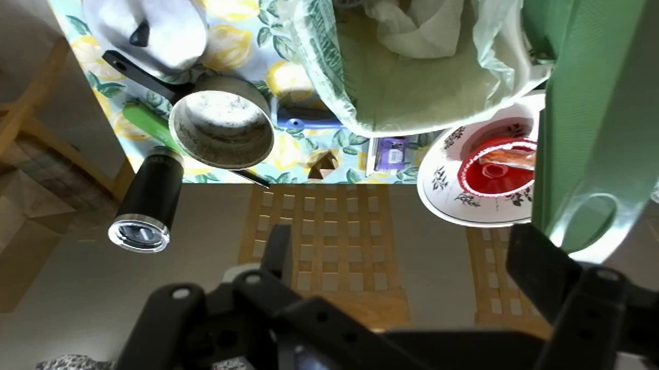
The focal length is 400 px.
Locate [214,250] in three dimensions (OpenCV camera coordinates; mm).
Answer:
(-445, 254, 1556)

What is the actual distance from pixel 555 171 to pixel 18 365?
5.554 ft

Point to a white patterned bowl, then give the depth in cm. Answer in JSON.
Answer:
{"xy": [440, 202], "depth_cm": 77.7}

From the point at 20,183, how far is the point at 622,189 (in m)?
1.47

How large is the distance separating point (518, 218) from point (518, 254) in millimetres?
716

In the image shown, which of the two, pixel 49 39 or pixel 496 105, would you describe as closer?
pixel 496 105

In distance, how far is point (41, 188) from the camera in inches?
49.73

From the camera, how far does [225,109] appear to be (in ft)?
2.19

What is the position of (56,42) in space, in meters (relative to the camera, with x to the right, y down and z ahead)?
(-0.942, -0.492, 1.394)

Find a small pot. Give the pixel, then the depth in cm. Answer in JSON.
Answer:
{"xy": [222, 122], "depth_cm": 69.1}

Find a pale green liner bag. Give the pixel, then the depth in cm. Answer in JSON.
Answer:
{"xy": [382, 125], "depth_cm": 42.4}

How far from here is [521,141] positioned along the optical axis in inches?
25.23

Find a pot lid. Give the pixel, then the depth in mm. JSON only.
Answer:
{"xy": [154, 26], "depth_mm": 534}

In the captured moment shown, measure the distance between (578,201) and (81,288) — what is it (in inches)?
67.94

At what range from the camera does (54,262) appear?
5.191ft

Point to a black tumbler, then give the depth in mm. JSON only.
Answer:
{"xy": [150, 196], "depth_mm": 662}

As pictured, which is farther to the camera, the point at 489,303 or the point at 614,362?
the point at 489,303

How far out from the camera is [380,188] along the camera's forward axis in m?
1.06

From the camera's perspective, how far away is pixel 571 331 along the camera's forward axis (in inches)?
3.39

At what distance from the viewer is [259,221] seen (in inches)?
38.31

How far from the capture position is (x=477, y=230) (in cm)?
112.0

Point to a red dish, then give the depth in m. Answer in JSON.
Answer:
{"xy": [489, 180], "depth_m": 0.744}

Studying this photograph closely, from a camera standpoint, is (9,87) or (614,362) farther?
(9,87)
